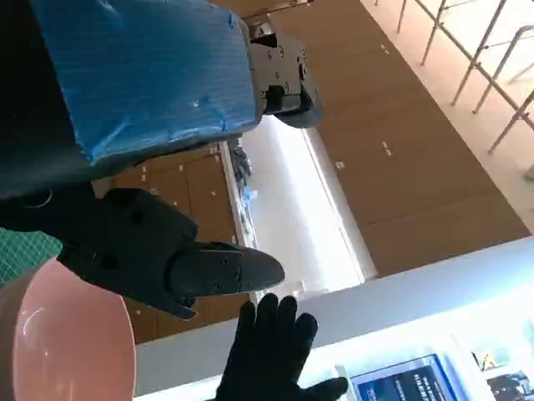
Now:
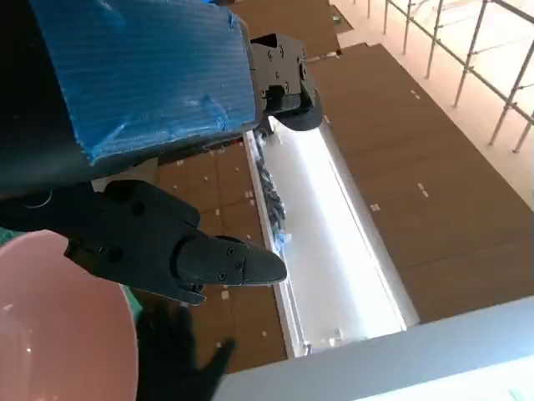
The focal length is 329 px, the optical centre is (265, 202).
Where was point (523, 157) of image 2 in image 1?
[482, 117]
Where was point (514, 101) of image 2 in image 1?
[478, 61]
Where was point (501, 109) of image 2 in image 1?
[465, 69]
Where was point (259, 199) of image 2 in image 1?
[224, 155]
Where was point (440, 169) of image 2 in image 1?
[404, 128]
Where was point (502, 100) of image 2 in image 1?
[468, 59]
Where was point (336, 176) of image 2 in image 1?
[303, 133]
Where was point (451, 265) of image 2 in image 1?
[409, 221]
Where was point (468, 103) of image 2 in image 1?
[435, 61]
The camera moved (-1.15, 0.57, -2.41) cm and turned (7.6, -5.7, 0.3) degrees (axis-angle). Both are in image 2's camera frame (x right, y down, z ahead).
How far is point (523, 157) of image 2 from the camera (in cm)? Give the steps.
Match in image 1: (482, 117)
Lens distortion: small
Corrected for the turn = (482, 117) rotated by (-7.6, 5.7, -0.3) degrees = (525, 157)
Disparity in x = 525 − 523 = 2 px, too small to triangulate
Depth ≈ 252.2 cm
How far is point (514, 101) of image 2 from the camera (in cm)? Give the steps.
Match in image 1: (478, 61)
Lens distortion: small
Corrected for the turn = (478, 61) rotated by (-7.6, 5.7, -0.3) degrees = (515, 101)
Disparity in x = 515 − 514 = 1 px, too small to triangulate
Depth ≈ 267.9 cm
